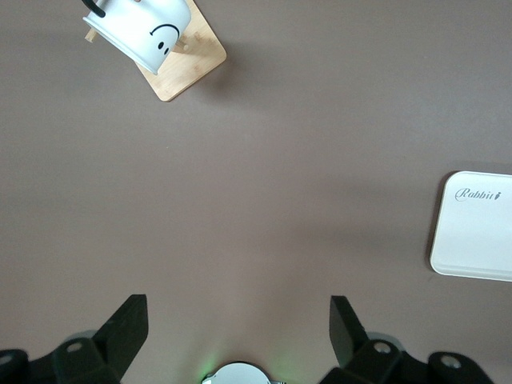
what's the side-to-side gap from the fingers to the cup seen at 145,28 Left by 114 millimetres.
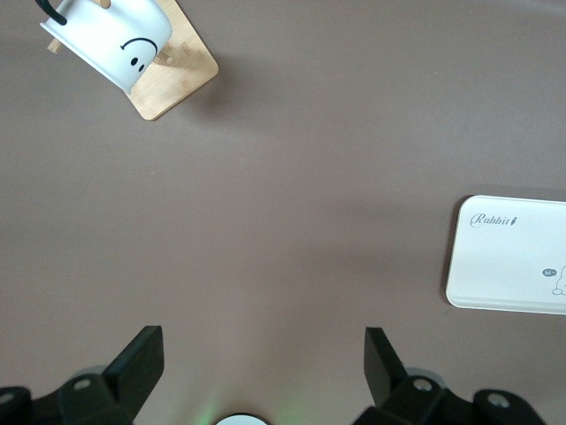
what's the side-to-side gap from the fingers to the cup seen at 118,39 Left by 148 millimetres.
